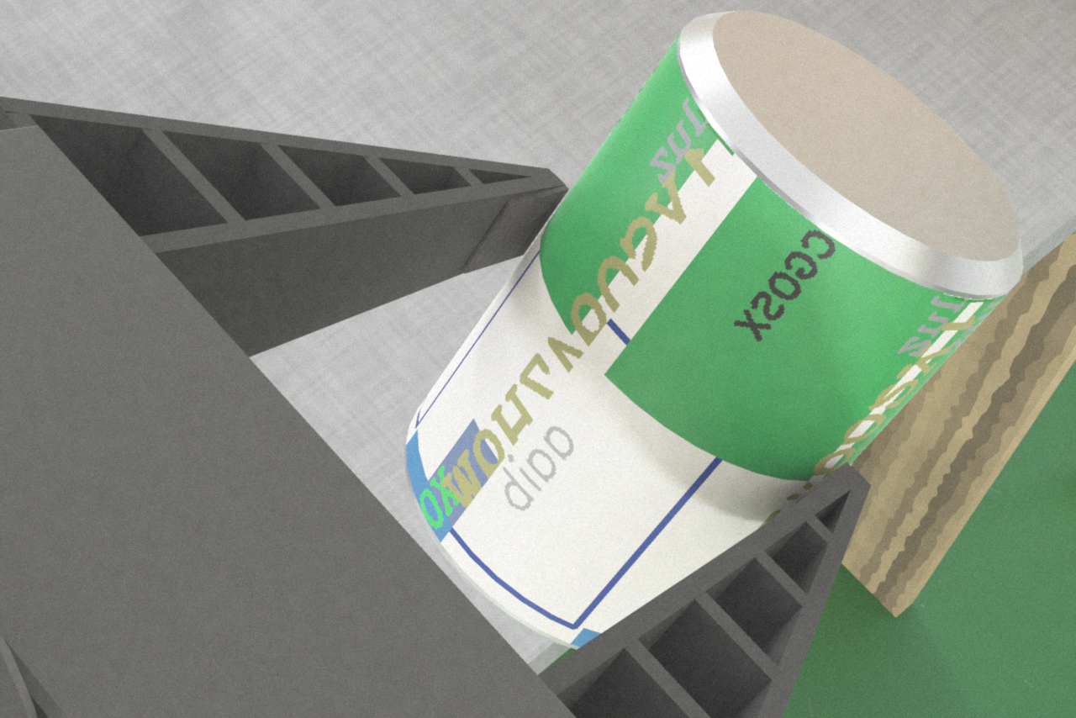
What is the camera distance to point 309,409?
2.201ft

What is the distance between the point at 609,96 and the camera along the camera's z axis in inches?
29.52

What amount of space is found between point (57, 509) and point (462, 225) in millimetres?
138

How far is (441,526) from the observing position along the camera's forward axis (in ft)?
1.05

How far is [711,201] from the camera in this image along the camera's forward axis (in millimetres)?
271

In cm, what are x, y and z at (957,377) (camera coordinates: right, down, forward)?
(26.8, 1.2, 106.2)

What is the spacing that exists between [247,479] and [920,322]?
0.430 ft

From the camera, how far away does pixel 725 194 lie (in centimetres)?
26.9

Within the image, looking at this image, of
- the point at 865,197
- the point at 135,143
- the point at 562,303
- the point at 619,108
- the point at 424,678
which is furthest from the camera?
the point at 619,108

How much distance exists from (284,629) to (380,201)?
111mm

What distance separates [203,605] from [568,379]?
131mm

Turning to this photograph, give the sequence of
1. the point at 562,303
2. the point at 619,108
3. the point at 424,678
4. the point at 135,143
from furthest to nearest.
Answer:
1. the point at 619,108
2. the point at 562,303
3. the point at 135,143
4. the point at 424,678

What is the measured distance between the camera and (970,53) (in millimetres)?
768

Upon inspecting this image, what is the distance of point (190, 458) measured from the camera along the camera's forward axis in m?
0.19

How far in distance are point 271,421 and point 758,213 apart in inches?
3.99

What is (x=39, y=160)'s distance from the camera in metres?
0.21

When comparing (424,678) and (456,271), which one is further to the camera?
(456,271)

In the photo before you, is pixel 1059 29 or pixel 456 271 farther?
pixel 1059 29

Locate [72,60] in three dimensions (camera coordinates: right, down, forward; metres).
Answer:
(-0.210, -0.135, 0.750)

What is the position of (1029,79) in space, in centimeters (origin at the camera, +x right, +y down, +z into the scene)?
(22.5, -12.8, 76.2)

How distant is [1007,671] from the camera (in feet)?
4.37

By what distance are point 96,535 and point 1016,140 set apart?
0.64 meters

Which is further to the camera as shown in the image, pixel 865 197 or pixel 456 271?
pixel 456 271
